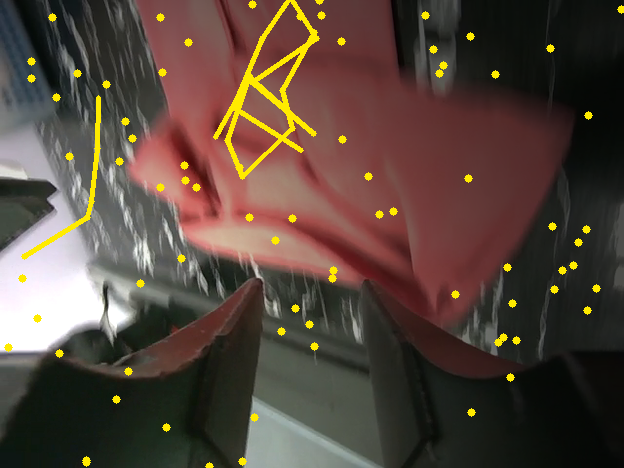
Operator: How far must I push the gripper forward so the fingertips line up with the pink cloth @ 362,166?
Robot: 11.3 cm
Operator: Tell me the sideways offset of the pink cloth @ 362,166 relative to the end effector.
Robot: 3.2 cm to the right
